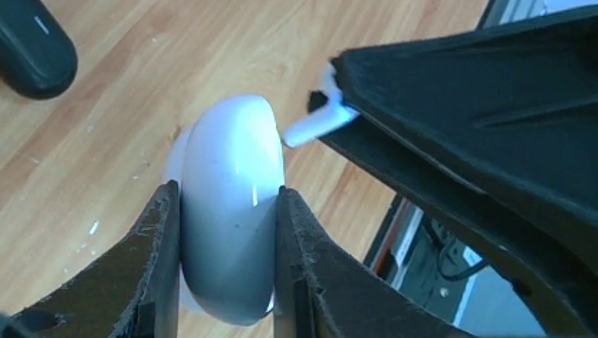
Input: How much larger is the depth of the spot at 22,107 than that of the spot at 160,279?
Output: The spot at 22,107 is 208 millimetres farther back.
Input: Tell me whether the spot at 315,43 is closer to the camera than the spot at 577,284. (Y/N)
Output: N
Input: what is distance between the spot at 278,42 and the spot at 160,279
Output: roughly 368 millimetres
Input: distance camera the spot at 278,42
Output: 447 millimetres or so.
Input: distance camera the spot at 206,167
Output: 134 millimetres or so.
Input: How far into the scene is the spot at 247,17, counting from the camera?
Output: Somewhere near 422 millimetres.
